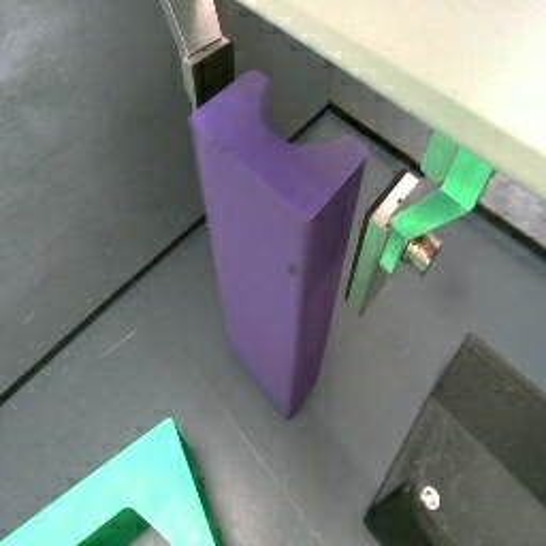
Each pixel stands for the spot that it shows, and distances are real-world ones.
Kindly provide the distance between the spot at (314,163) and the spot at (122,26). 8.7 inches
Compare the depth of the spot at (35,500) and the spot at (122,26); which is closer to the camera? The spot at (35,500)
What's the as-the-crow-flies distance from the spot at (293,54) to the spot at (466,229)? 8.2 inches
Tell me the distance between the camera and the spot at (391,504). 6.0 inches
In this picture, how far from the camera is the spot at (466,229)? 11.6 inches
